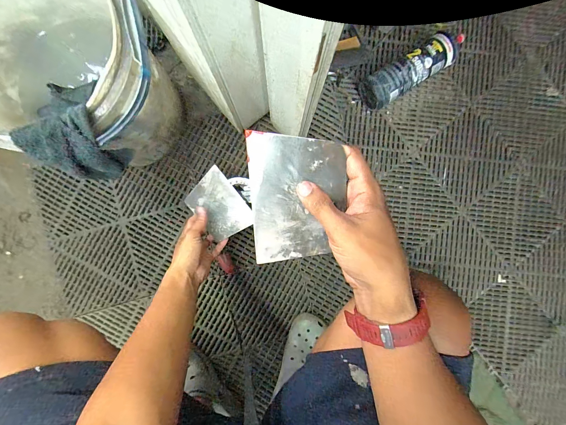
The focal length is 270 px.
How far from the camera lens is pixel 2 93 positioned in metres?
0.473

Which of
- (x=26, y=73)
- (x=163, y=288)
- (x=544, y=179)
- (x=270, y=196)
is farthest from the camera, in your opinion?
(x=544, y=179)

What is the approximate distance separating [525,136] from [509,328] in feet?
1.609

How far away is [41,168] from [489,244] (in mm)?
1161

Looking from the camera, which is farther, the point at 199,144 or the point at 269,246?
the point at 199,144

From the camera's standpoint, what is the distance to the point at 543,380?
2.251 feet

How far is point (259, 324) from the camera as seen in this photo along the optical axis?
2.283 feet

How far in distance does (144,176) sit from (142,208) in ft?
0.269

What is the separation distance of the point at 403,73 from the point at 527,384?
0.832m

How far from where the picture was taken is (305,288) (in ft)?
2.284

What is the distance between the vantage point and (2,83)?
0.489 meters

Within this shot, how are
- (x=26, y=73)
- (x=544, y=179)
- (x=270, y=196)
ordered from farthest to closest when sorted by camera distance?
(x=544, y=179) → (x=26, y=73) → (x=270, y=196)

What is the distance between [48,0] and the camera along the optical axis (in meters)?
0.472

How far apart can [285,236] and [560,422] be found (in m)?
0.958

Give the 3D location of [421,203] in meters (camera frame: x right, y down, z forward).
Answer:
(0.356, -0.023, 0.698)

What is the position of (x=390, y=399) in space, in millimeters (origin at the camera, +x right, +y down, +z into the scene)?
(103, 180, 260)

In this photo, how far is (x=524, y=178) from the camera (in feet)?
2.273

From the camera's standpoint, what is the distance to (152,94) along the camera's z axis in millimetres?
493

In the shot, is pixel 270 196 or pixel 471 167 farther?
pixel 471 167

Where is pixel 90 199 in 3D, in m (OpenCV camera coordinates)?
(-0.491, -0.033, 0.691)

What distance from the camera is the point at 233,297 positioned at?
2.274 ft

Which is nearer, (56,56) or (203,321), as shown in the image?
(56,56)

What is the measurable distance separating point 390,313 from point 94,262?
0.732 m
